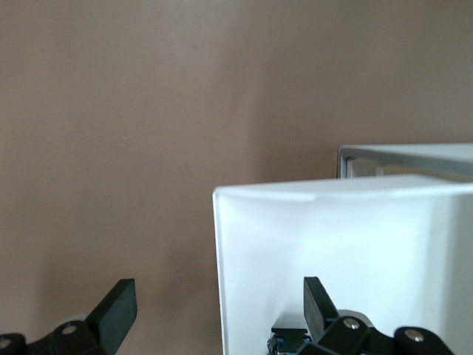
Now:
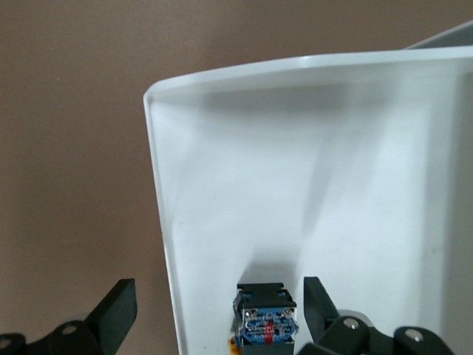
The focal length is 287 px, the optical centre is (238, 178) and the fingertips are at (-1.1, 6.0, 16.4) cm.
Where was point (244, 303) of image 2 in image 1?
[278, 346]
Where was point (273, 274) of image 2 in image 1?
[299, 322]
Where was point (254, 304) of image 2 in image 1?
[286, 349]
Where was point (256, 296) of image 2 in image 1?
[287, 341]
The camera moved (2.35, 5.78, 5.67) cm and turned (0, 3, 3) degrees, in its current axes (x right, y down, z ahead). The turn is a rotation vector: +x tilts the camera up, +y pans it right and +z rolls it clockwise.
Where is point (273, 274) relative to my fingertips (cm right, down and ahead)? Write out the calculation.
Same point in image 1: (299, 322)
Lens distortion: small
With the camera's turn undone = (299, 322) rotated by (0, -3, -3) degrees = (291, 318)
Shift in y = 318 − 274 = 44 px
Pixels from centre = 318 − 178 = 140 px
Depth = (focal length × move down − pixels from centre × move ahead) ÷ shift = (287 × 5.78 − 140 × 5.67) ÷ 44 = (1658.86 − 793.8) ÷ 44 = 865.06 ÷ 44 = 19.7 cm
Right of the camera = (x − centre x) × depth ÷ focal length = (273 − 238) × 19.7 ÷ 287 = 2.4 cm
Down from the camera = (y − centre y) × depth ÷ focal length = (274 − 178) × 19.7 ÷ 287 = 6.6 cm
From the fingertips = (right, down, depth) − fingertips = (2.4, 6.6, 19.7) − (-1.1, 6.0, 16.4) = (3.5, 0.6, 3.3) cm
Between the fingers? no
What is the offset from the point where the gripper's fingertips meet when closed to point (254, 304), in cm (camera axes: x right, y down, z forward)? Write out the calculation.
Same point in image 1: (286, 349)
Lens distortion: small
With the camera's turn undone = (286, 349) rotated by (0, -3, -3) degrees = (279, 345)
Shift in y = 345 − 304 = 41 px
Pixels from centre = 345 − 178 = 167 px
Depth = (focal length × move down − pixels from centre × move ahead) ÷ shift = (287 × 5.78 − 167 × 5.67) ÷ 41 = (1658.86 − 946.89) ÷ 41 = 711.97 ÷ 41 = 17.4 cm
Right of the camera = (x − centre x) × depth ÷ focal length = (254 − 238) × 17.4 ÷ 287 = 1.0 cm
Down from the camera = (y − centre y) × depth ÷ focal length = (304 − 178) × 17.4 ÷ 287 = 7.6 cm
From the fingertips = (right, down, depth) − fingertips = (1.0, 7.6, 17.4) − (-1.1, 6.0, 16.4) = (2.1, 1.6, 1.0) cm
Between the fingers? no
